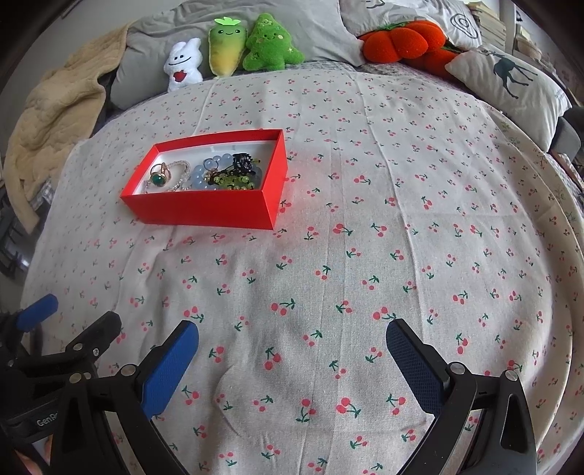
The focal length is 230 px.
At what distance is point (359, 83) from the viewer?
1.092ft

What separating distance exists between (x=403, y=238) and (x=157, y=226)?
0.267m

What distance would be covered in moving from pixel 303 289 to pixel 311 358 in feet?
0.179

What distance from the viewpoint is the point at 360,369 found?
0.467 ft

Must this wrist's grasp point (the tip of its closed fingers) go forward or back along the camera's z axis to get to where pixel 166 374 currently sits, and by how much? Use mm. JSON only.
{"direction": "back", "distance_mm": 61}

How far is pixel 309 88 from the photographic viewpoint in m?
0.324

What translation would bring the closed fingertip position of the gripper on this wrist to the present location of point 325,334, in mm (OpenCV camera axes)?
(23, 21, 29)

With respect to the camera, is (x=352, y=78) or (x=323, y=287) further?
(x=352, y=78)

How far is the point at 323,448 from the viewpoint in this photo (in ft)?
0.358

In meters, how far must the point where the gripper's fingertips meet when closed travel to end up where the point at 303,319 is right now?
0.038

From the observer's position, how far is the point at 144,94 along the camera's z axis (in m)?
0.502

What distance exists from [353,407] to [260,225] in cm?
17.5

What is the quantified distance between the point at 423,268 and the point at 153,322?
9.93 inches

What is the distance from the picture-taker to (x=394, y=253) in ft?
0.606

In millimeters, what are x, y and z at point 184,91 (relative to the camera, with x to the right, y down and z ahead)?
(-246, -372, 360)

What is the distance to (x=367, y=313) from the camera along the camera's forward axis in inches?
6.37

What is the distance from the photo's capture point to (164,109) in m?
0.350

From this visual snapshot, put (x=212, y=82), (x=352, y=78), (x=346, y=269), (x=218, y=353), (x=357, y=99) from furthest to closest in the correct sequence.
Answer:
1. (x=212, y=82)
2. (x=352, y=78)
3. (x=357, y=99)
4. (x=346, y=269)
5. (x=218, y=353)

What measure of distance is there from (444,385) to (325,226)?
0.171m

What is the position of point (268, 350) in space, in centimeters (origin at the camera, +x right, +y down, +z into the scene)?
(-1.9, 6.9, 15.7)

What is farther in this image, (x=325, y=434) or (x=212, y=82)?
(x=212, y=82)

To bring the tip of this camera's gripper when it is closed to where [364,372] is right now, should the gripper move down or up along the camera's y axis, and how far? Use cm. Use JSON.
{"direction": "down", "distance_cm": 4.6}

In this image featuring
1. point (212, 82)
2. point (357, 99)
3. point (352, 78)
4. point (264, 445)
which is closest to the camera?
point (264, 445)

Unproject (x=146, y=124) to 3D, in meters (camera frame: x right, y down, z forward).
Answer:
(-0.314, -0.285, 0.345)

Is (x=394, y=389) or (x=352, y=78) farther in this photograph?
(x=352, y=78)

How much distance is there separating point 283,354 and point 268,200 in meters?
0.126

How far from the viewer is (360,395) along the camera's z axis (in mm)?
131
